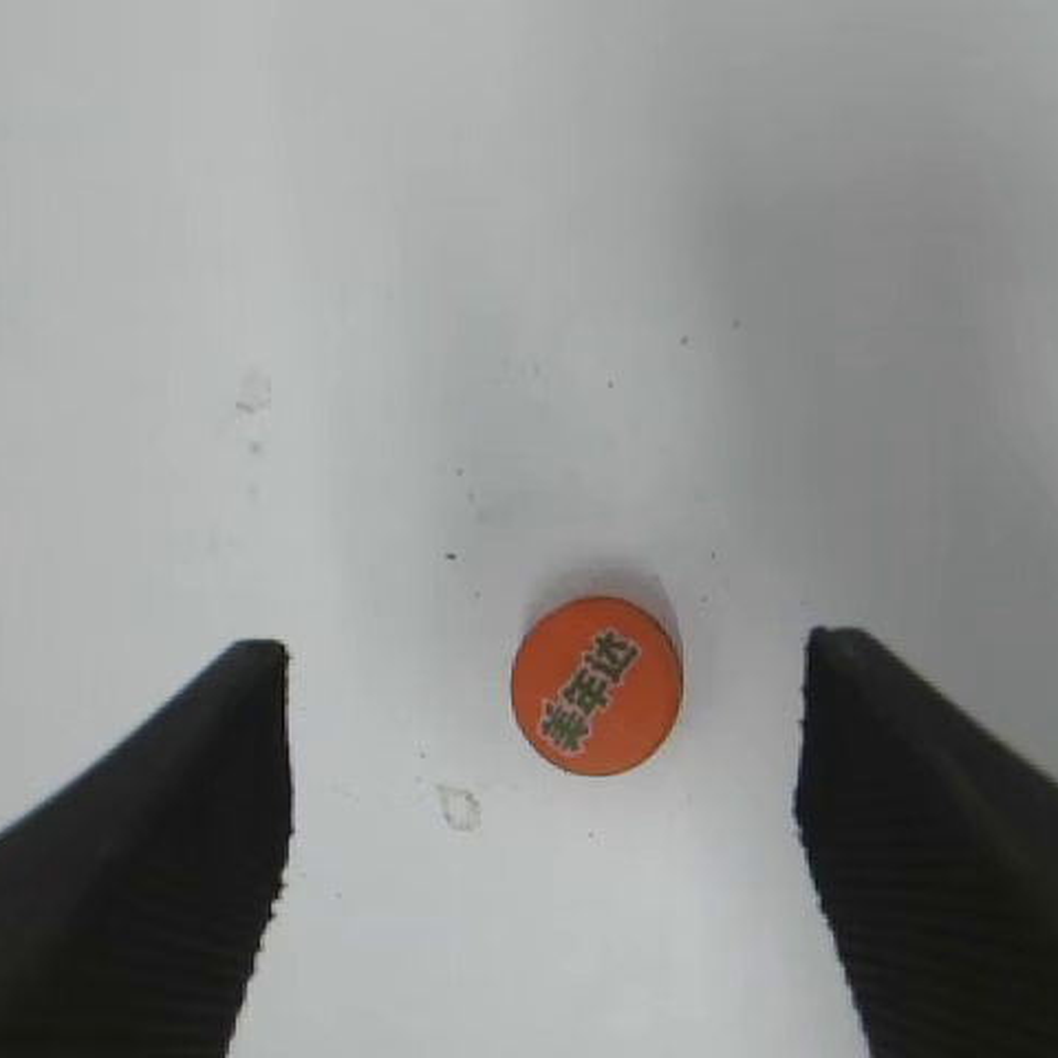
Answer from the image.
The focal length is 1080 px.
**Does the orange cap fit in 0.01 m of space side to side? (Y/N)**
N

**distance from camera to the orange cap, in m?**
0.172 m

